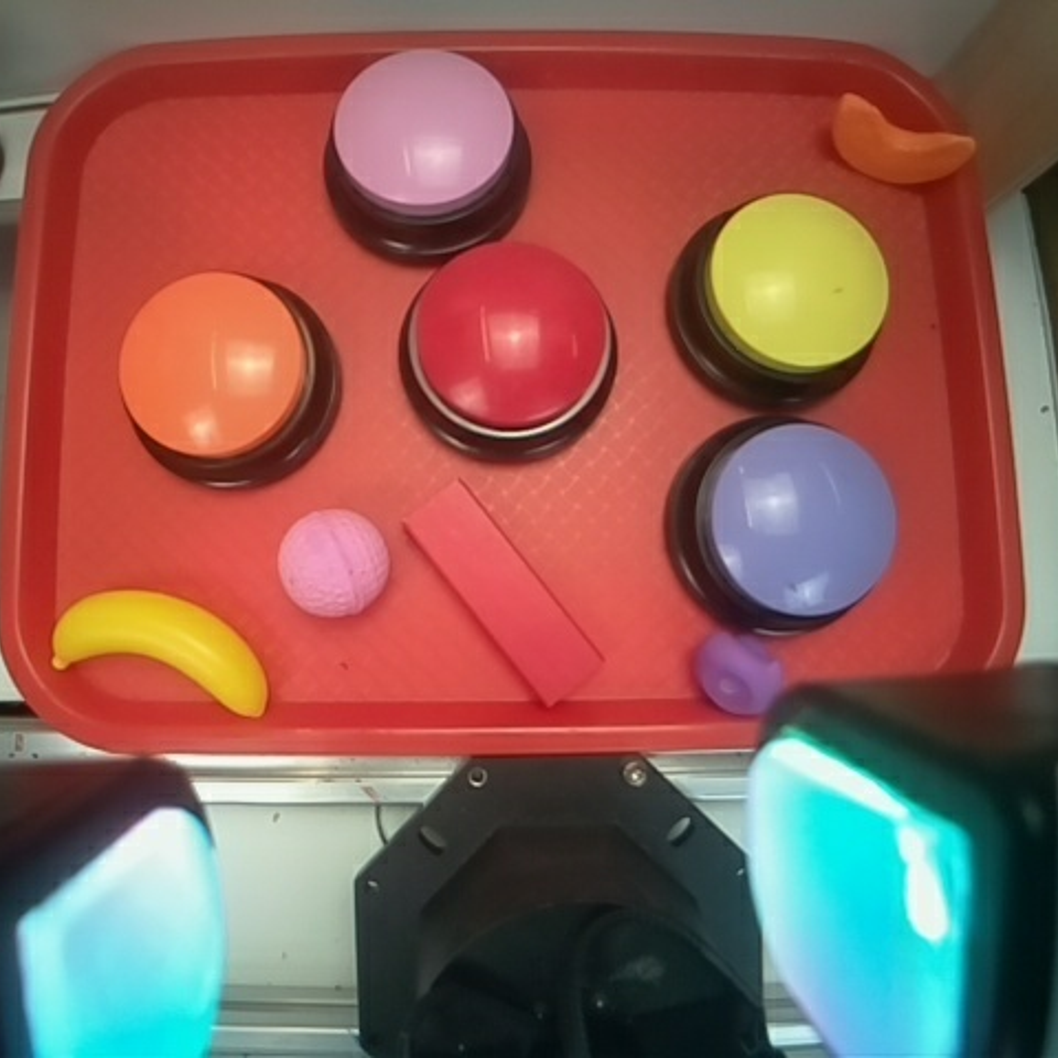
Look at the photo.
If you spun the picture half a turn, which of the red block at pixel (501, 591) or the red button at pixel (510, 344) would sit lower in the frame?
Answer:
the red button
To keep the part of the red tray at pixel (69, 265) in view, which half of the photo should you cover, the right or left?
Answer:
right
